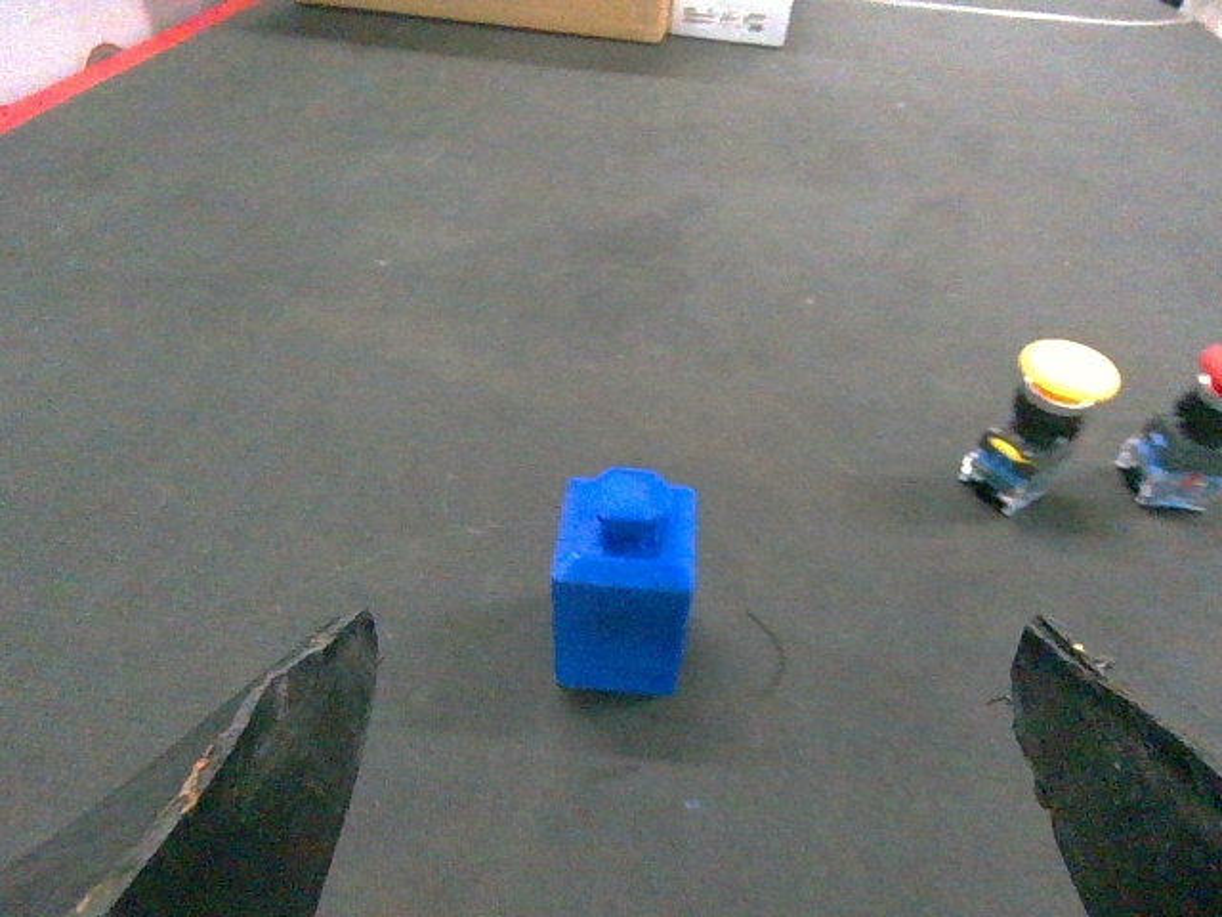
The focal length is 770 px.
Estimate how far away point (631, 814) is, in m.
0.263
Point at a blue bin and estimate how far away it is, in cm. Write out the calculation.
Position in the image: (625, 543)
Endpoints: (551, 576), (694, 585)
Span in pixels = √((694 - 551)² + (585 - 576)²) = 143 px
True span ≈ 4.6 cm
Distance from the camera = focal length · true span / span in pixels = 770 · 4.6 / 143 = 24.8 cm
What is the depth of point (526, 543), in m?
0.346
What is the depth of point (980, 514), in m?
0.373
